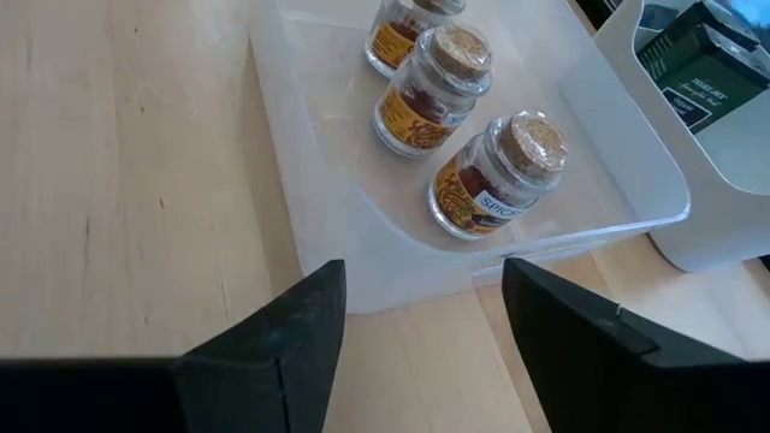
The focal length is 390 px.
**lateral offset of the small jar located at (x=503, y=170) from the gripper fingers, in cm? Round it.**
right 4 centimetres

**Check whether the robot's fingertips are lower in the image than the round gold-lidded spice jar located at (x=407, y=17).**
yes

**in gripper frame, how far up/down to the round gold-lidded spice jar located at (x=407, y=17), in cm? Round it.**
up 8 centimetres

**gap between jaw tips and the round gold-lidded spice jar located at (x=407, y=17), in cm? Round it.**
~15 centimetres

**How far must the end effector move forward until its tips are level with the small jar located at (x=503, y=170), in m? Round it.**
~0.06 metres

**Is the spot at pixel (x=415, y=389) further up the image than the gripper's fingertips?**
no

